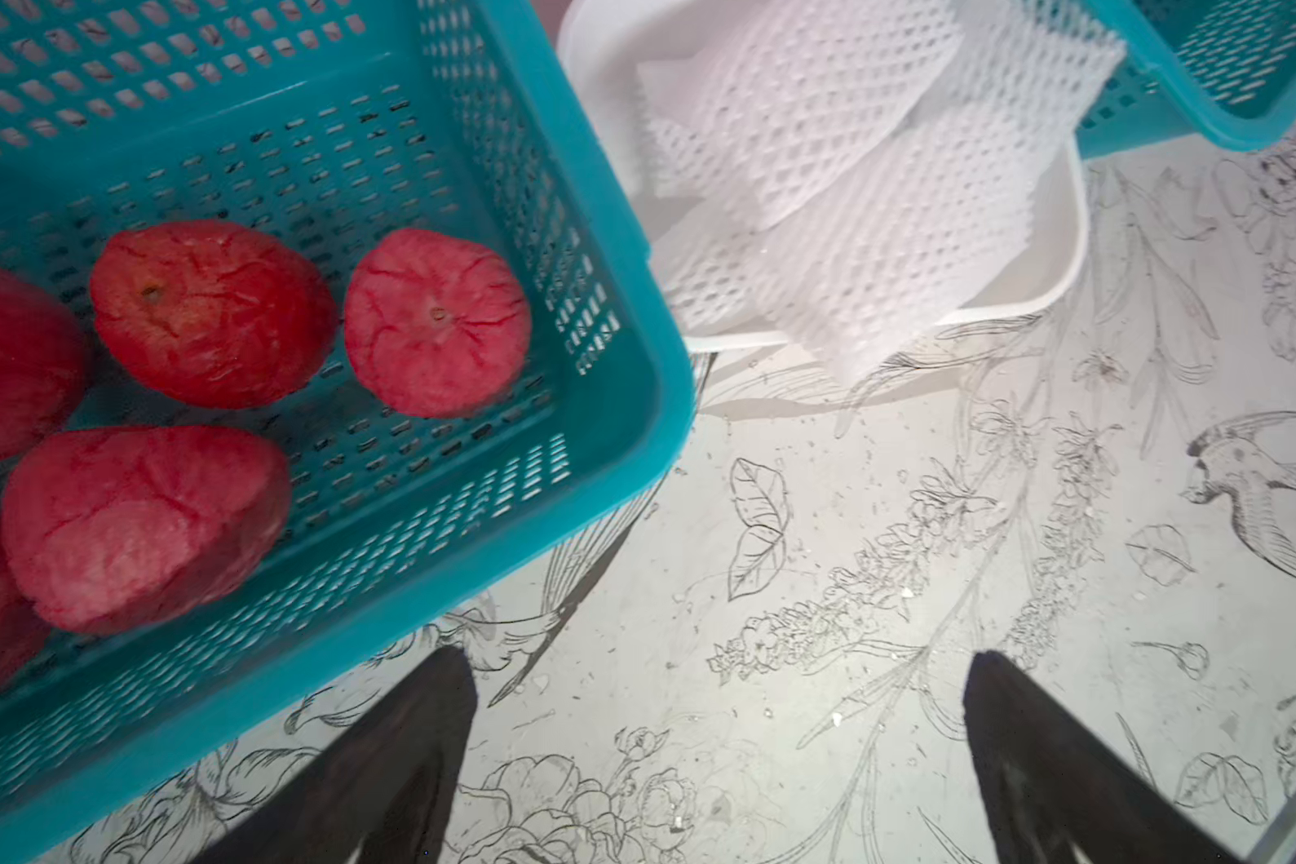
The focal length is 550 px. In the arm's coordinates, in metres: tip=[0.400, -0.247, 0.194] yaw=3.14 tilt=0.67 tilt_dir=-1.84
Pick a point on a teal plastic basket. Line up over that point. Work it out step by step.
Teal plastic basket: at (284, 62)
Spot straight below the gripper: (649, 546)
Gap right in the picture: about -0.169 m
Gap up in the picture: about 0.206 m
Picture right, in the arm's axes = (cos(yaw), sin(yaw)) = (cos(3.14), sin(3.14)) = (-1.000, 0.002)
Picture up, in the arm's axes = (-sin(yaw), cos(yaw)) = (-0.002, -1.000)
Move = gap right * picture right + gap up * picture up = -0.169 * (-1.000, 0.002) + 0.206 * (-0.002, -1.000) = (0.169, -0.206) m
Target = tip + move = (0.400, -0.247) + (0.169, -0.206) = (0.569, -0.453) m
Distance to move = sqrt(0.169^2 + (-0.206)^2) = 0.266 m
Already lined up (within 0.02 m)? 0.266 >= 0.02, so no
